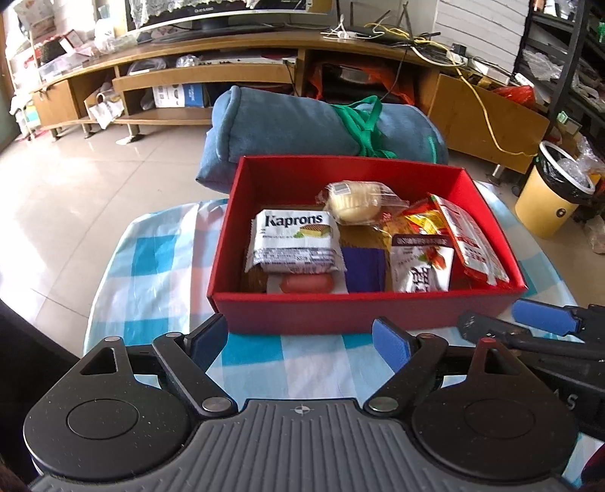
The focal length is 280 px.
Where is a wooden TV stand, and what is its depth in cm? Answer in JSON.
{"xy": [227, 72], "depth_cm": 69.3}
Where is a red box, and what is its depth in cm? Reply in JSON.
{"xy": [363, 312], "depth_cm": 21.7}
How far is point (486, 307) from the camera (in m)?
0.223
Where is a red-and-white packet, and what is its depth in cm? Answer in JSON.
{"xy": [469, 238], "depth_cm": 23.4}
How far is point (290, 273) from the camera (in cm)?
24.2
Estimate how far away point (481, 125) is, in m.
0.678
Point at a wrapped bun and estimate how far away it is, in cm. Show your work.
Position in the image: (356, 203)
Edge pixels: (363, 181), (363, 224)
Apparent span = 224 − 181 = 43 px
True span ≈ 4.6 cm
Depth = focal length × true span / apparent span = 280 × 4.6 / 43 = 30.0 cm
